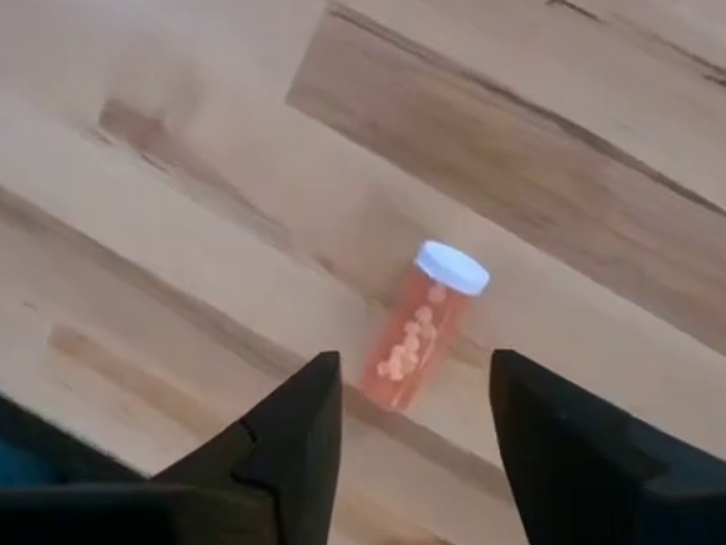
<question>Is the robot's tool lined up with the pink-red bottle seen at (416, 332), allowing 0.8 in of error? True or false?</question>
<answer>false</answer>
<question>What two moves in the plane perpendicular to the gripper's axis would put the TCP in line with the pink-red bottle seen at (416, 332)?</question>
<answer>right: 7 mm, down: 42 mm</answer>
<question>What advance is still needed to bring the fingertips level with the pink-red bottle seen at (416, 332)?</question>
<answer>101 mm</answer>
